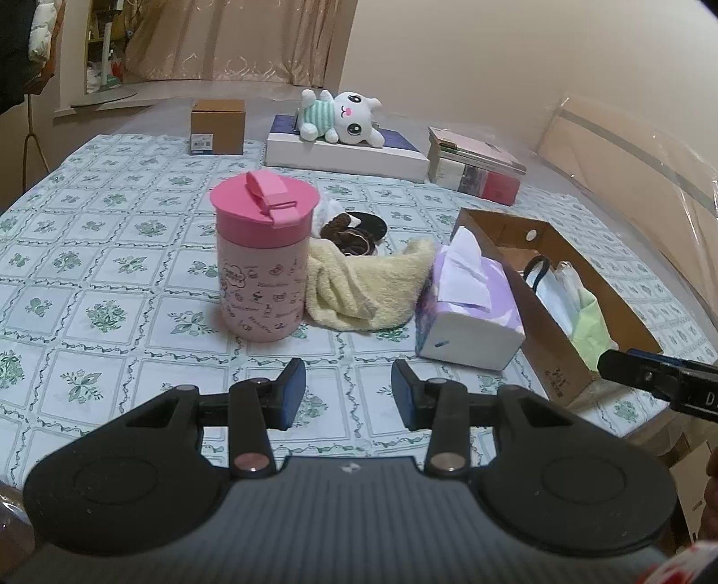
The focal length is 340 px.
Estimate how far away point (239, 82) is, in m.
1.732
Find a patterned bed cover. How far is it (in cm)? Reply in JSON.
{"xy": [113, 270], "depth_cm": 32.9}
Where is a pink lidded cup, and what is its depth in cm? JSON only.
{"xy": [262, 257], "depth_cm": 25.6}
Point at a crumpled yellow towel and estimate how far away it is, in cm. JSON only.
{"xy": [359, 286], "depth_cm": 33.8}
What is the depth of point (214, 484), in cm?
5.1
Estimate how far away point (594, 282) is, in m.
0.447
